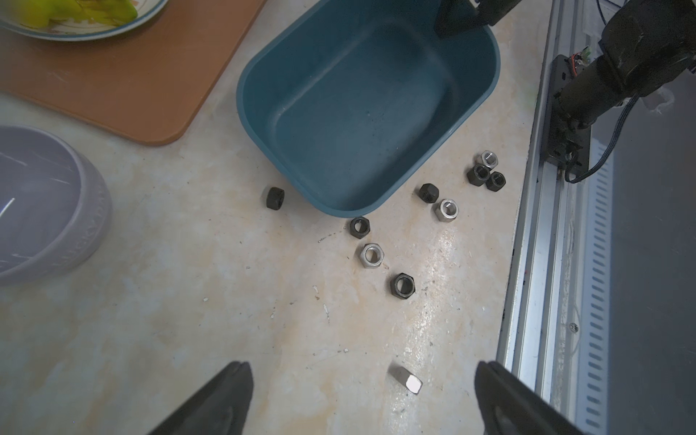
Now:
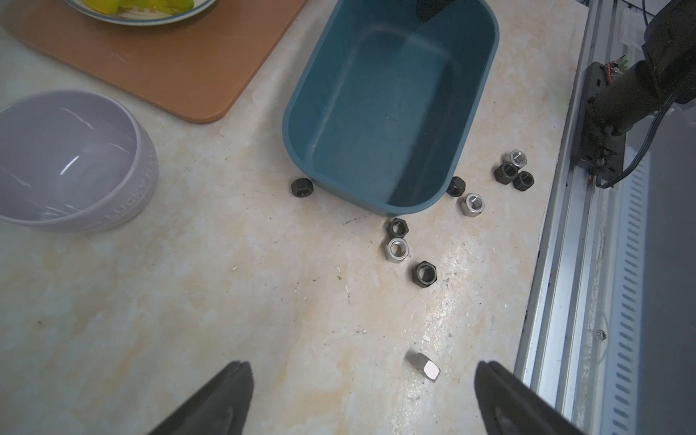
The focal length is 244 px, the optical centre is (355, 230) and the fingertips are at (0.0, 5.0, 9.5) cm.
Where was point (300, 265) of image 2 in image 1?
[276, 289]
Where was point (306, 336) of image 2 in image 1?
[287, 362]
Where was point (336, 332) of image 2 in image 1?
[317, 354]
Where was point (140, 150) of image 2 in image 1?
[85, 187]
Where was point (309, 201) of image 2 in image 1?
[281, 220]
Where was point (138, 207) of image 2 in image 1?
[91, 248]
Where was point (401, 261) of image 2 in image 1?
[377, 268]
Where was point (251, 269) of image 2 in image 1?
[224, 298]
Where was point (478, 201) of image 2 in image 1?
[452, 206]
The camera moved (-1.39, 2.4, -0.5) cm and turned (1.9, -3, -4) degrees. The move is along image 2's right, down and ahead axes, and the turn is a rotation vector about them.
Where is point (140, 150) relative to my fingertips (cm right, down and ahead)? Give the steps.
In image 1: (85, 187)
Lens distortion: small, but non-square pixels can throw off triangulation
Depth ≈ 19.7 cm
Right of the camera ≈ -17.5 cm
Down from the camera ≈ -6.1 cm
Offset = (right, down, depth) - fingertips = (-17.5, -6.1, 19.7) - (0.0, 5.0, 9.5) = (-17.5, -11.1, 10.2) cm
Between the fingers? no
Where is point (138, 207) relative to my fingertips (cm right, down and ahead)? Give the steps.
In image 1: (91, 248)
Lens distortion: small, but non-square pixels can throw off triangulation
Depth ≈ 21.2 cm
Right of the camera ≈ -19.0 cm
Down from the camera ≈ -1.9 cm
Offset = (right, down, depth) - fingertips = (-19.0, -1.9, 21.2) - (0.0, 5.0, 9.5) = (-19.0, -6.9, 11.7) cm
Between the fingers? no
